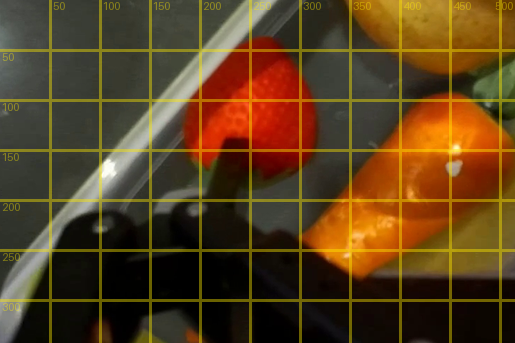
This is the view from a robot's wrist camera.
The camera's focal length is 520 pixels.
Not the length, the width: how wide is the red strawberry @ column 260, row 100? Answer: ~4.2 cm
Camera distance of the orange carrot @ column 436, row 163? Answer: ~17.1 cm
